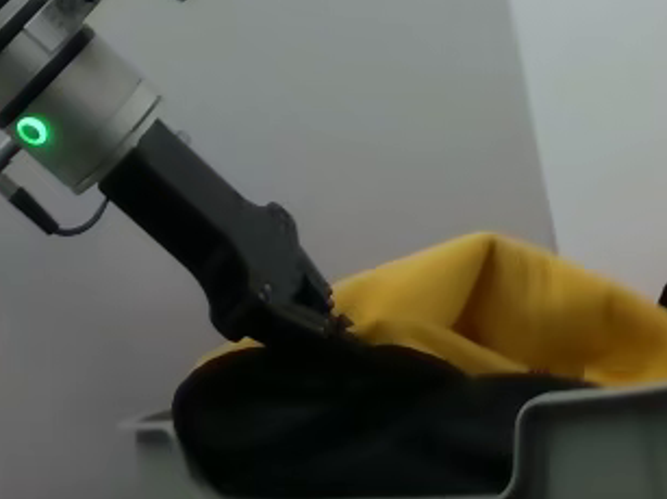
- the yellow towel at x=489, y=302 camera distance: 0.617 m.
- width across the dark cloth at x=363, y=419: 0.061 m.
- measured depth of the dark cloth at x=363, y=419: 0.554 m.
